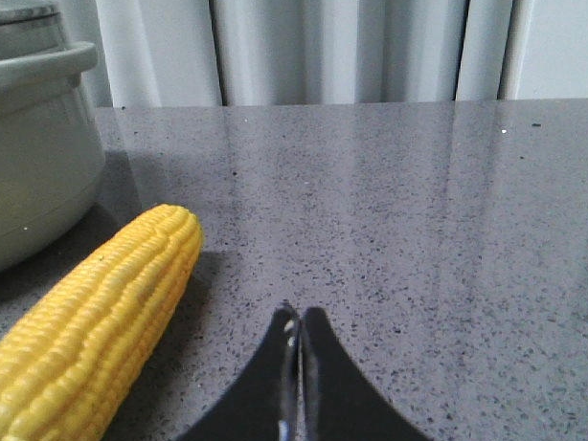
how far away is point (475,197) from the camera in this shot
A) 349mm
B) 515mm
A
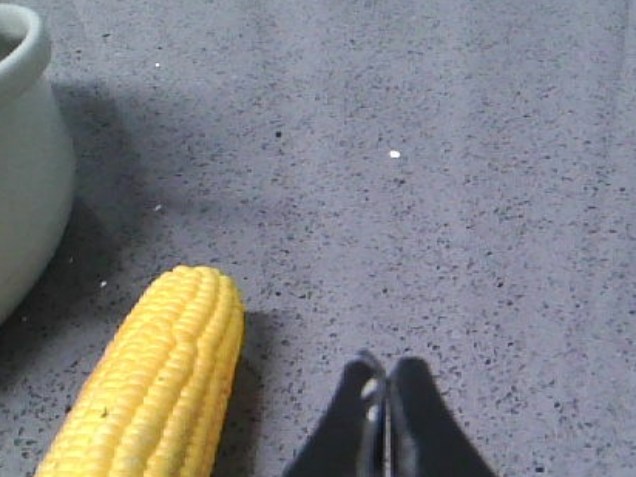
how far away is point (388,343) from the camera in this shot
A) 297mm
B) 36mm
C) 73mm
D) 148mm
A
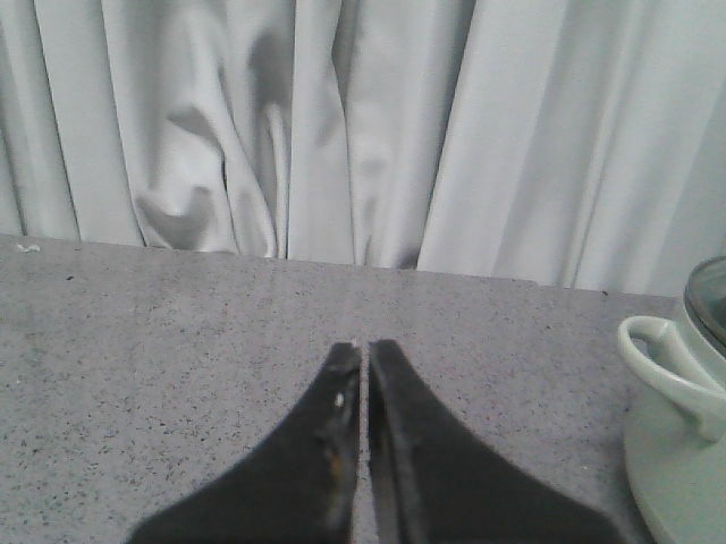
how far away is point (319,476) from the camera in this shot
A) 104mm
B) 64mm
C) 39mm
B
